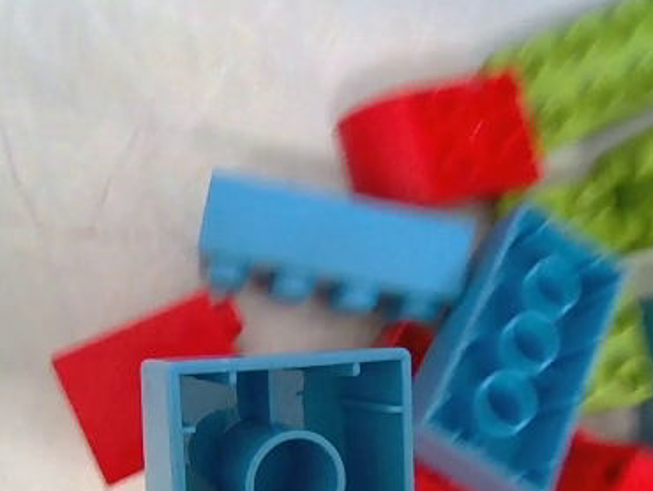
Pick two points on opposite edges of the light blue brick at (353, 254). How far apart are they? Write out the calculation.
Physical span ~ 6.2 cm
Opposite edges: (201, 228), (464, 273)
Span in pixels = sqrt((464 - 201)**2 + (273 - 228)**2) = 267 px
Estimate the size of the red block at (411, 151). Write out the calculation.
Physical span ~ 5.0 cm
Opposite edges: (346, 165), (530, 126)
Span in pixels = sqrt((530 - 346)**2 + (165 - 126)**2) = 188 px
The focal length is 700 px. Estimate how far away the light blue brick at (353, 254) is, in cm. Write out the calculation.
Distance from the camera = focal length * physical span / span in pixels = 700 * 6.2 / 267 = 16.3 cm
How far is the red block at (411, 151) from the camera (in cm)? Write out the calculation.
Distance from the camera = focal length * physical span / span in pixels = 700 * 5.0 / 188 = 18.6 cm
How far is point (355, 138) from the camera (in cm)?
18.8
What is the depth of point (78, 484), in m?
0.180
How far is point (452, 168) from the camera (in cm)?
18.0
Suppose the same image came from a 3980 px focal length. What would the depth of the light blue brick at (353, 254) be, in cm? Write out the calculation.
Distance from the camera = focal length * physical span / span in pixels = 3980 * 6.2 / 267 = 92.4 cm
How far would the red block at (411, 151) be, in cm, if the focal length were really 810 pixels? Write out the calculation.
Distance from the camera = focal length * physical span / span in pixels = 810 * 5.0 / 188 = 21.5 cm
